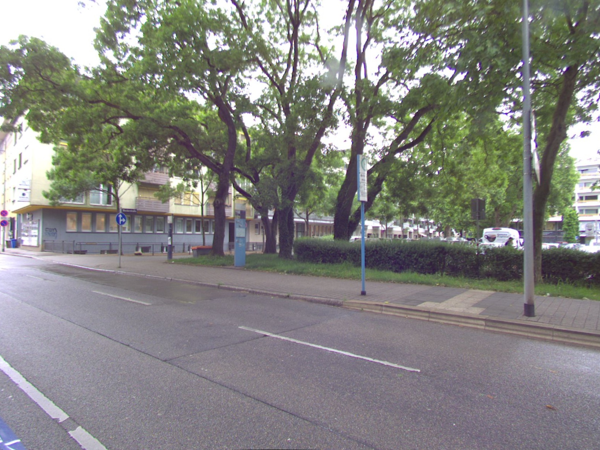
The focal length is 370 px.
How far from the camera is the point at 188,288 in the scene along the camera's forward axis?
453 inches

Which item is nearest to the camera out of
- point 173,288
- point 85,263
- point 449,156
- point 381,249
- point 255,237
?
point 173,288

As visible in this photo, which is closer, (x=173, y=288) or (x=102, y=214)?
(x=173, y=288)

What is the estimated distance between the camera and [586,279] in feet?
37.2

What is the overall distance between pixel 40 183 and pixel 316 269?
90.0 feet

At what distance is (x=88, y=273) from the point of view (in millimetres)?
15841

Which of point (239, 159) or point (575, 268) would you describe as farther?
point (239, 159)

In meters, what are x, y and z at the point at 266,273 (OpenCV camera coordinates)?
(-1.31, 1.84, 14.60)

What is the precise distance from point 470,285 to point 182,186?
99.2ft

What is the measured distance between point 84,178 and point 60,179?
314 cm

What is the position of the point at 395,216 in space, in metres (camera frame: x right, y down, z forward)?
(5.80, -0.48, 23.26)

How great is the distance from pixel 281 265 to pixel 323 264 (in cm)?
220

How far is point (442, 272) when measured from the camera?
1384 centimetres

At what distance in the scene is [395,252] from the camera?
1458 cm

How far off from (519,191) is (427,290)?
170 ft

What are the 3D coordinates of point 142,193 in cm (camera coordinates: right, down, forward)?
(-1628, -314, 3771)

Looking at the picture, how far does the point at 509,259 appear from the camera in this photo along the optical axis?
12.5 meters

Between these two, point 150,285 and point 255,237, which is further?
point 255,237

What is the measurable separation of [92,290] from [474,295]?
32.9ft

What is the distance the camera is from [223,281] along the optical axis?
40.6ft

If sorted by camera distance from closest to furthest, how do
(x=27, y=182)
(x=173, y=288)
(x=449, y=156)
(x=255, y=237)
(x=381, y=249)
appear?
1. (x=173, y=288)
2. (x=381, y=249)
3. (x=449, y=156)
4. (x=27, y=182)
5. (x=255, y=237)

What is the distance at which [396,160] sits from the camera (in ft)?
59.6

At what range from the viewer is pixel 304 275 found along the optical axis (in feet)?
45.1
